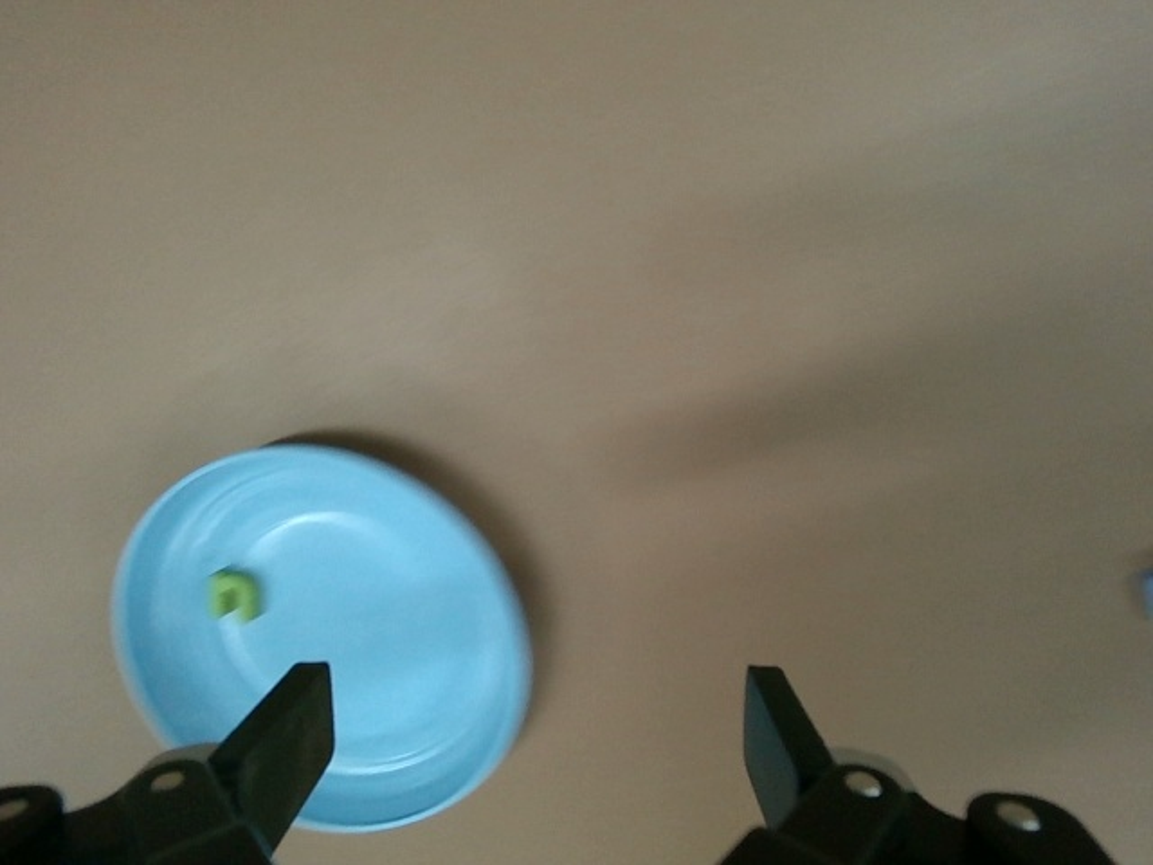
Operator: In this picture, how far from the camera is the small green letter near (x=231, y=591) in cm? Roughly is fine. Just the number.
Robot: 34
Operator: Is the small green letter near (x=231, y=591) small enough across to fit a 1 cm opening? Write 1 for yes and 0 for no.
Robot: 0
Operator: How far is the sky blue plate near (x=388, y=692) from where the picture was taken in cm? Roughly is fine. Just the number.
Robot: 35
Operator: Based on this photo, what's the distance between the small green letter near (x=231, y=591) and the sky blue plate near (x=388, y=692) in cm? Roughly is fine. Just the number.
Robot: 9
